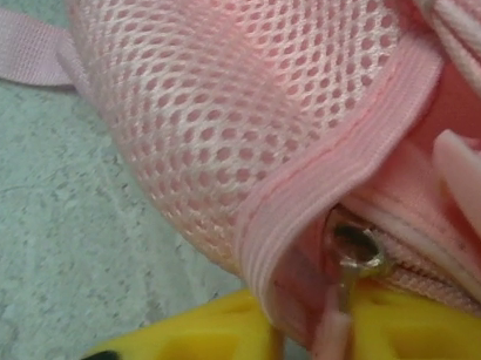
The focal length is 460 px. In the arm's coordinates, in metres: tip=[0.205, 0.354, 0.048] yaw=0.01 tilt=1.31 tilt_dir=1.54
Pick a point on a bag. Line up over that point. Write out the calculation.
Bag: at (419, 39)
Where the gripper would land: (313, 301)
Error right in the picture ≈ 0.010 m
Error up in the picture ≈ 0.018 m
Picture right, in the arm's axes = (cos(yaw), sin(yaw)) = (cos(0.01), sin(0.01)) = (1.000, 0.010)
Picture up, in the arm's axes = (-sin(yaw), cos(yaw)) = (-0.010, 1.000)
Move = error right * picture right + error up * picture up = 0.010 * (1.000, 0.010) + 0.018 * (-0.010, 1.000) = (0.010, 0.018) m
Goal = tip + move = (0.205, 0.354) + (0.010, 0.018) = (0.215, 0.372) m
Length of the move = sqrt(0.010^2 + 0.018^2) = 0.021 m
Already lined up (within 0.02 m)? 0.021 >= 0.02, so no
